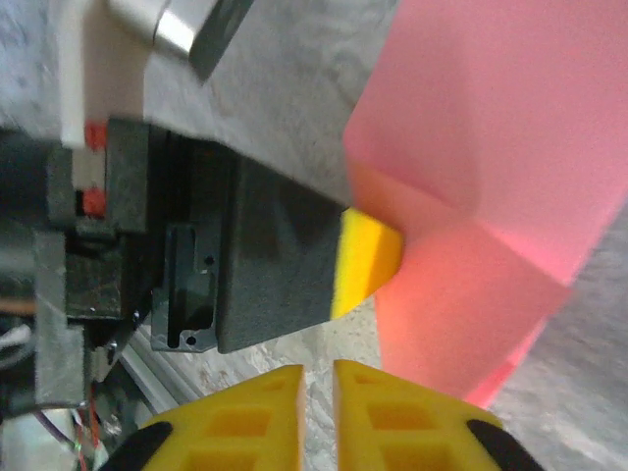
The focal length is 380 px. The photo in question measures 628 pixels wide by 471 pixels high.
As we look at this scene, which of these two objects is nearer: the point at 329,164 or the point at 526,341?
the point at 526,341

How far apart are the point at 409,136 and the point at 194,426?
118 mm

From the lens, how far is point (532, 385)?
11.5 cm

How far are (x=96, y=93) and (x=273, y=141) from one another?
0.101 m

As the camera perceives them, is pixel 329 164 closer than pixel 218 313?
No

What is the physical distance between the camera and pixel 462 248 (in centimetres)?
12.9

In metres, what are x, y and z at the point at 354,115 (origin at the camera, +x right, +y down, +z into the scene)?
(0.016, -0.050, 0.159)

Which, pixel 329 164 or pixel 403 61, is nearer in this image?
pixel 403 61

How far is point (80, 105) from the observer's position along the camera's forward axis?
0.093m

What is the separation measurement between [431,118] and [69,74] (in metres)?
0.110

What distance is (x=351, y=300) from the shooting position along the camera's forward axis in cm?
11.9

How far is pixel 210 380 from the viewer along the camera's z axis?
0.230 m

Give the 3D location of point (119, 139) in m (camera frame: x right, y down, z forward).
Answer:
(-0.040, -0.020, 0.078)

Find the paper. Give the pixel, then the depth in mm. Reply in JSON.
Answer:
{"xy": [491, 147], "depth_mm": 123}

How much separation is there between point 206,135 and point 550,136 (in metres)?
0.183

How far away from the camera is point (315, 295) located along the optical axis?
115mm

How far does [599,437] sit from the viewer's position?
104 mm

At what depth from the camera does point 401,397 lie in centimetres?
7.2
